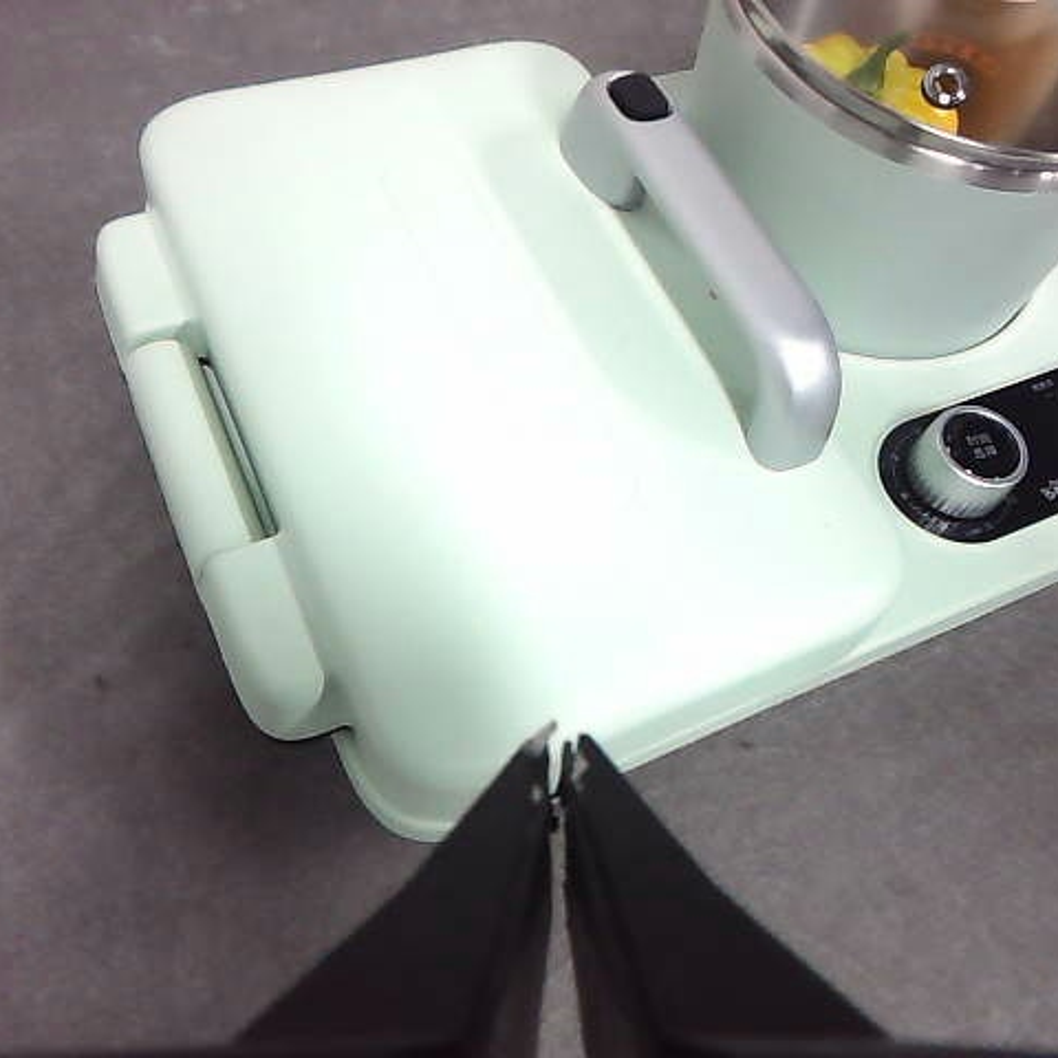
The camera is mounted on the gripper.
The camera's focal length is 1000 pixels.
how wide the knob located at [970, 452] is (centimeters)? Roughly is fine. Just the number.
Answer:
4
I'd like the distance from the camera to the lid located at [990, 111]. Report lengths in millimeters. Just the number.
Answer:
398
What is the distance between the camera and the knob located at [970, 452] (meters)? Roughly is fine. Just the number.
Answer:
0.33
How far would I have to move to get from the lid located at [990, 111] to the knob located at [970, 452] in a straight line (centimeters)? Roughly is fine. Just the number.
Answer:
16
